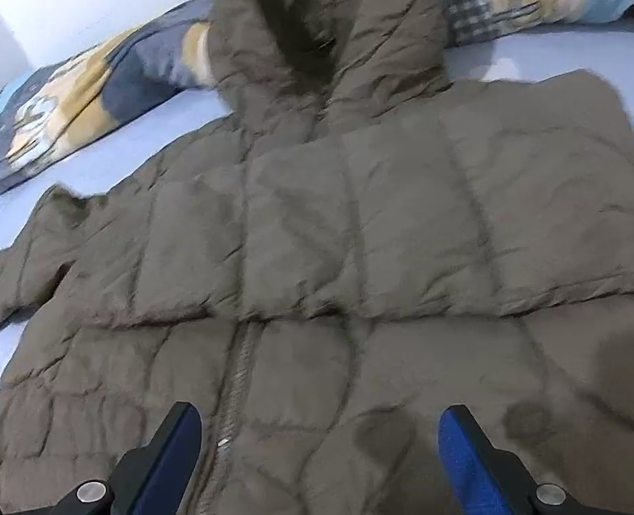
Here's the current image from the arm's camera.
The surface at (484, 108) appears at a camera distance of two hundred seventy-nine millimetres.
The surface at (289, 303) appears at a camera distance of two hundred twenty-six millimetres.
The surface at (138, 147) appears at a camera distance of five hundred sixty-one millimetres.
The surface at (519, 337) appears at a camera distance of one hundred eighty-three millimetres.
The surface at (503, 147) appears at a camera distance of two hundred forty millimetres.
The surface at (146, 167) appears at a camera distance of four hundred thirty-two millimetres.
